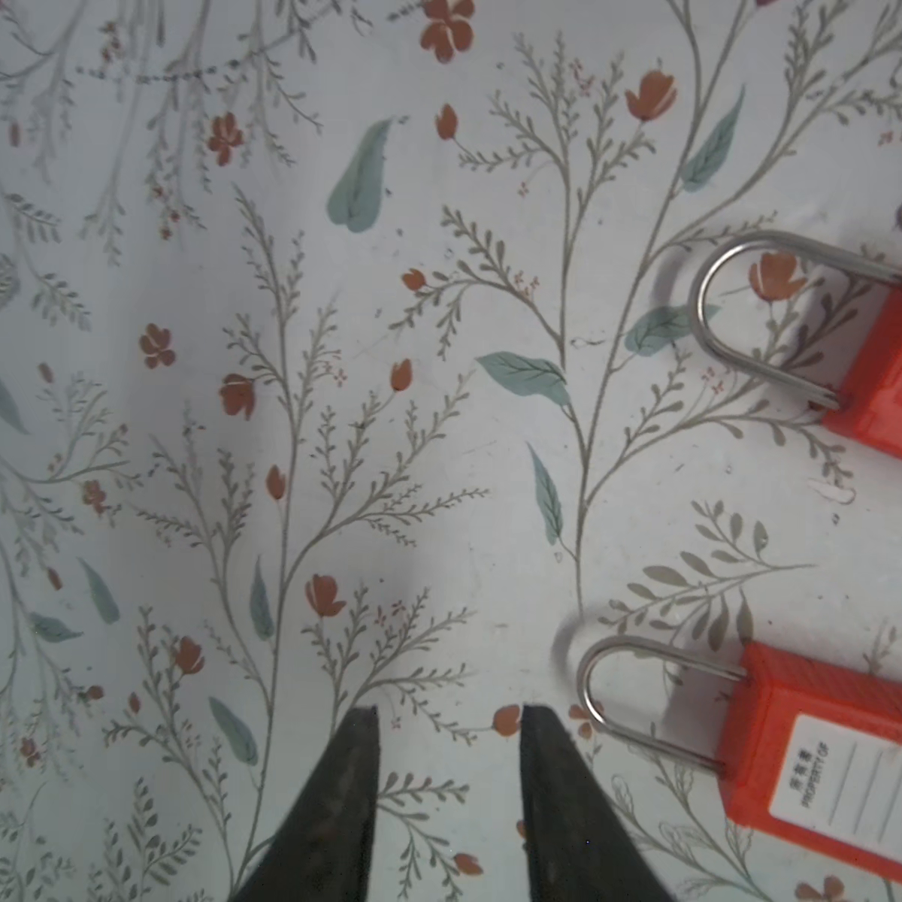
- How do I reposition the tool tip sideways and up or down so it's aimed at the padlock at column 850, row 765? I need it in centimetres. Count right and down as positive.
= (10, 3)
